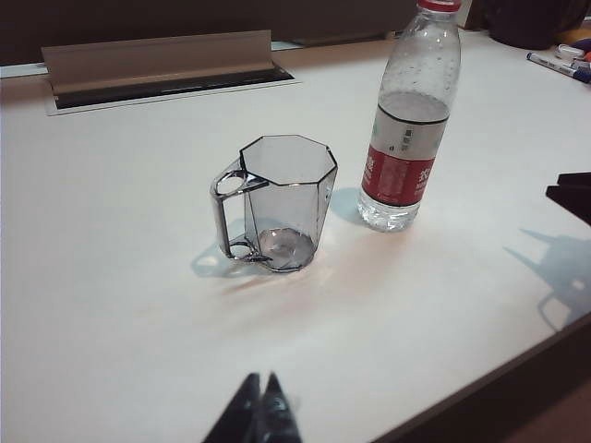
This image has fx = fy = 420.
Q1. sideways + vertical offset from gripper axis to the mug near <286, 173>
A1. left: 0.8 cm, down: 6.2 cm

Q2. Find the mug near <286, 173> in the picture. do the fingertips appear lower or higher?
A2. lower

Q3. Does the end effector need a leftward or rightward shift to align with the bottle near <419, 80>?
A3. right

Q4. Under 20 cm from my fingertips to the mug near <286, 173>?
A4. nope

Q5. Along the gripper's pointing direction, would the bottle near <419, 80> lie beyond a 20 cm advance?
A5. yep

